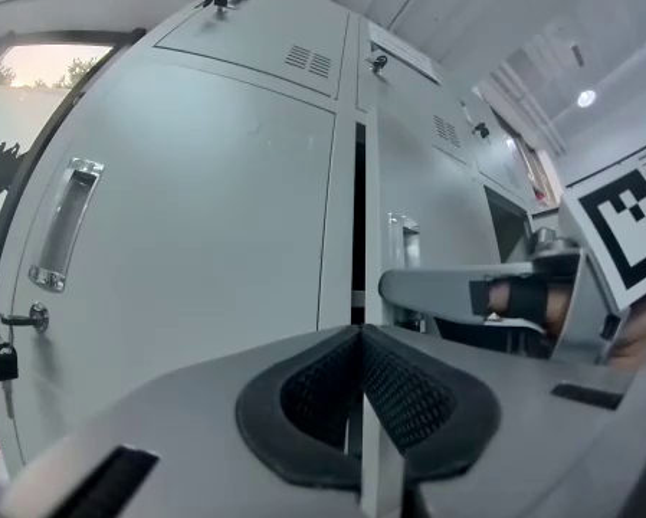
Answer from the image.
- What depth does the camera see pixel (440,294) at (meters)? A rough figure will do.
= 0.12
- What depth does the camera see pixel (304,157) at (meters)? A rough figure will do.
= 0.21
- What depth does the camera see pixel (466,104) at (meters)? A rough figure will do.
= 0.43
